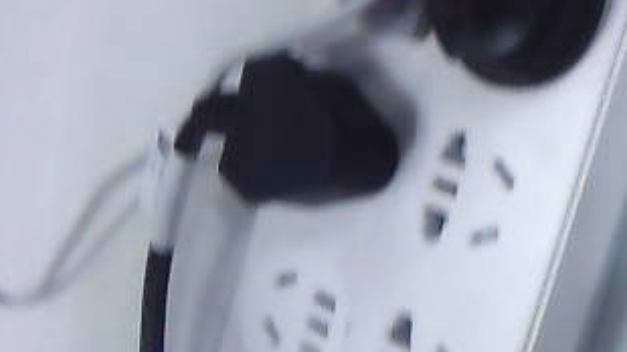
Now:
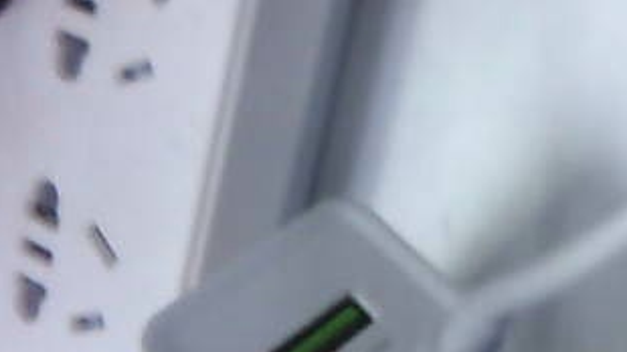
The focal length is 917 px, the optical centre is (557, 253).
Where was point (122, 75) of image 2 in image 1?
[474, 238]
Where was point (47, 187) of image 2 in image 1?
[405, 318]
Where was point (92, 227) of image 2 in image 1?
[438, 349]
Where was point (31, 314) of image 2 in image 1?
out of view
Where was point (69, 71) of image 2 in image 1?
[431, 235]
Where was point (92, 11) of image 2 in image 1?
[453, 193]
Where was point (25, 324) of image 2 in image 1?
out of view
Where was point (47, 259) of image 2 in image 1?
out of view
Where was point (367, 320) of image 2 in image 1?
out of view
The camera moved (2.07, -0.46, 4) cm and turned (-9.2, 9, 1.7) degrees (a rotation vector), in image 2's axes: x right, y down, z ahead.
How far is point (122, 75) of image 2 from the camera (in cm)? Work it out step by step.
Same point in image 1: (474, 238)
Lens distortion: small
Corrected for the turn = (474, 238) rotated by (9.2, -9, -1.7) degrees = (320, 91)
Parallax in x = 320 - 122 = 198 px
Pixels from centre = 320 - 557 = -237 px
Depth = (focal length × move right - pixels from centre × move ahead) / parallax = (917 × 2.07 - (-237) × 4) / 198 = (1898.19 - (-948)) / 198 = 2846.19 / 198 = 14.4 cm
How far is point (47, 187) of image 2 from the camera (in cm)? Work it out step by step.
Same point in image 1: (405, 318)
Lens distortion: small
Corrected for the turn = (405, 318) rotated by (9.2, -9, -1.7) degrees = (251, 177)
Parallax in x = 251 - 47 = 204 px
Pixels from centre = 251 - 557 = -306 px
Depth = (focal length × move right - pixels from centre × move ahead) / parallax = (917 × 2.07 - (-306) × 4) / 204 = (1898.19 - (-1224)) / 204 = 3122.19 / 204 = 15.3 cm
